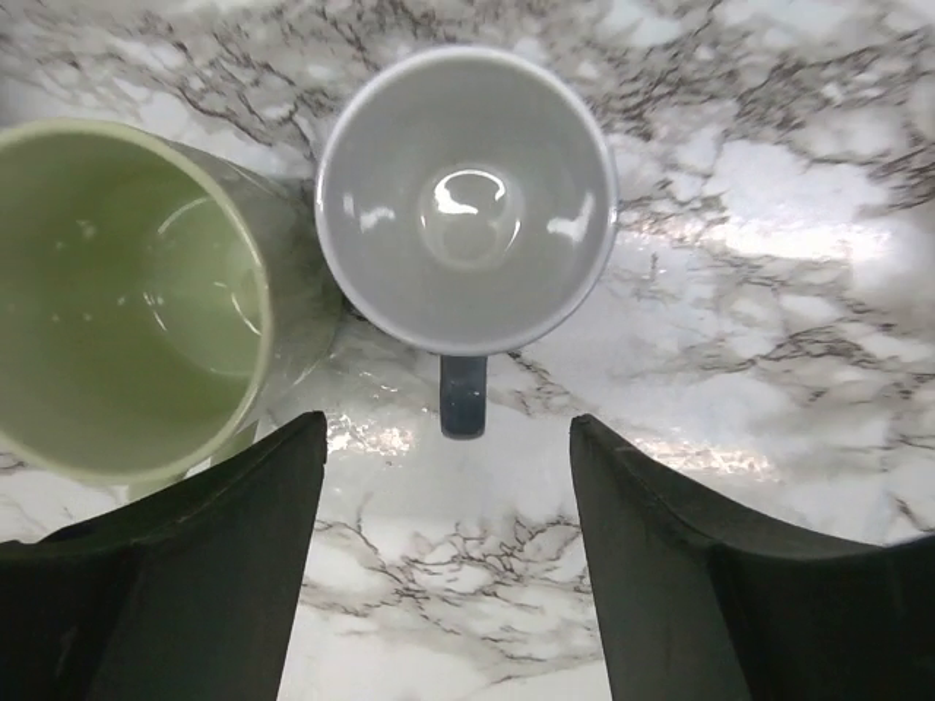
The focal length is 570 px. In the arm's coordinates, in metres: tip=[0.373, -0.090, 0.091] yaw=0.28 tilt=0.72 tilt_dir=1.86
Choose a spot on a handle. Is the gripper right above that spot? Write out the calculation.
Handle: at (462, 400)
Where the gripper would land: (448, 418)
Error right in the image ≈ 0.005 m
Error up in the image ≈ 0.005 m
Image right, in the arm's axes = (cos(yaw), sin(yaw)) = (cos(0.28), sin(0.28)) = (0.961, 0.276)
Image up, in the arm's axes = (-sin(yaw), cos(yaw)) = (-0.276, 0.961)
Move = error right × image right + error up × image up = 0.005 × (0.961, 0.276) + 0.005 × (-0.276, 0.961) = (0.003, 0.006) m
Target = tip + move = (0.373, -0.090) + (0.003, 0.006) = (0.376, -0.084) m
Distance to move = √(0.003² + 0.006²) = 0.007 m
Lined up (within 0.02 m)? 0.007 < 0.02, so yes
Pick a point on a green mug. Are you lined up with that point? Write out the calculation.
Green mug: at (170, 298)
Where the gripper would land: (448, 418)
Error right in the image ≈ -0.107 m
Error up in the image ≈ 0.032 m
Image right, in the arm's axes = (cos(yaw), sin(yaw)) = (cos(0.28), sin(0.28)) = (0.961, 0.276)
Image up, in the arm's axes = (-sin(yaw), cos(yaw)) = (-0.276, 0.961)
Move = error right × image right + error up × image up = -0.107 × (0.961, 0.276) + 0.032 × (-0.276, 0.961) = (-0.112, 0.001) m
Target = tip + move = (0.373, -0.090) + (-0.112, 0.001) = (0.261, -0.089) m
Distance to move = √((-0.112)² + 0.001²) = 0.112 m
Lined up (within 0.02 m)? 0.112 ≥ 0.02, so no
